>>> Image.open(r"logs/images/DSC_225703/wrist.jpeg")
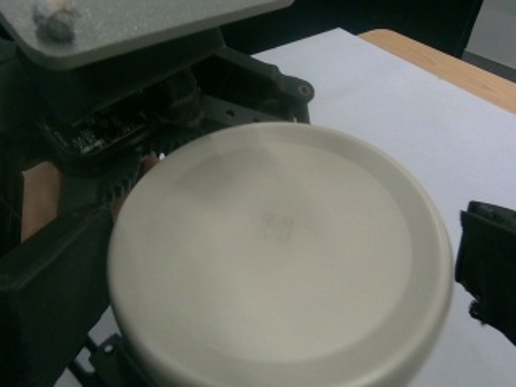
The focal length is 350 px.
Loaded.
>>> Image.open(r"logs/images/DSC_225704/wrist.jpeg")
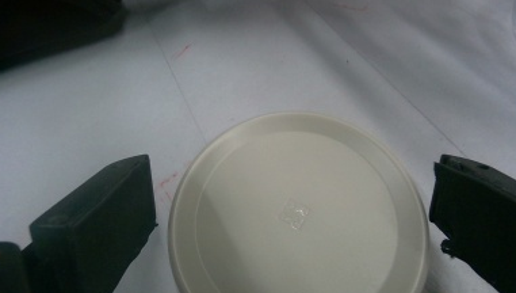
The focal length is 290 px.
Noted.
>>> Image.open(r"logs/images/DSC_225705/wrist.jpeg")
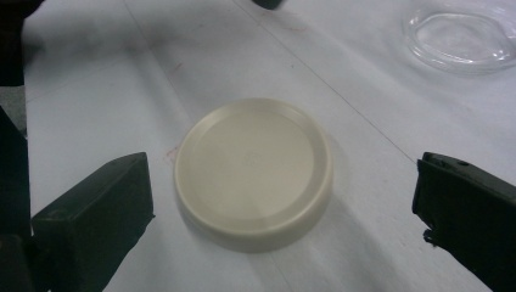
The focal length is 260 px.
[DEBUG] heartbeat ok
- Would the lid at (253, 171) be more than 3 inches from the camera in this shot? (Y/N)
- Y
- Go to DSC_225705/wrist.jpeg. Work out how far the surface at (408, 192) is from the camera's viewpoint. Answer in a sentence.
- In camera coordinates, the surface at (408, 192) has a depth of 5.3 inches.
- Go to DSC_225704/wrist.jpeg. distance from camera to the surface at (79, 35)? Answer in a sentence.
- The distance between the lens and the surface at (79, 35) is 7.2 inches.
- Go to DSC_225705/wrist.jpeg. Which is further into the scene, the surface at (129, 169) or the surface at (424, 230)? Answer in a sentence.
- Between the surface at (129, 169) and the surface at (424, 230), the object deeper in the scene is the surface at (424, 230).
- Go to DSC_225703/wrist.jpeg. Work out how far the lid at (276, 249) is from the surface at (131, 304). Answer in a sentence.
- Going straight from the lid at (276, 249) to the surface at (131, 304) covers 1.2 inches.
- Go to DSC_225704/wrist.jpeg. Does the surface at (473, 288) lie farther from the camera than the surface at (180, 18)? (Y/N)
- N
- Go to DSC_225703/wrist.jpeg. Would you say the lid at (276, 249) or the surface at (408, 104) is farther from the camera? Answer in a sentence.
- Of the two, the lid at (276, 249) and the surface at (408, 104), the farther is the surface at (408, 104).
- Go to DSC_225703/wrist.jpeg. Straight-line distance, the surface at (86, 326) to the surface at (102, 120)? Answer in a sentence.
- The estimated distance from the surface at (102, 120) to the surface at (86, 326) is 2.1 inches.
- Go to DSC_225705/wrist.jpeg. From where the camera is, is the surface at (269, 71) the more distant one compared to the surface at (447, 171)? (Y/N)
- Y
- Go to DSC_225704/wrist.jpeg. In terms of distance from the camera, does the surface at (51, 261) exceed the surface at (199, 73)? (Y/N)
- N
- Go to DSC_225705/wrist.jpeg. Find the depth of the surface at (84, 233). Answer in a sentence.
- The picture puts the surface at (84, 233) at a depth of 2.3 inches.
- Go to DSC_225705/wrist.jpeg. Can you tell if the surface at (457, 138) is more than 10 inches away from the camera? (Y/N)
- N
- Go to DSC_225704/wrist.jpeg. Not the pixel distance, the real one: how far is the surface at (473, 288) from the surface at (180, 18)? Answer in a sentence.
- Going straight from the surface at (473, 288) to the surface at (180, 18) covers 7.6 inches.
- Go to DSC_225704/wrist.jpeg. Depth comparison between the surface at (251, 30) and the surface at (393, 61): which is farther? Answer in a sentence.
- Between the surface at (251, 30) and the surface at (393, 61), the more distant from the lens is the surface at (251, 30).
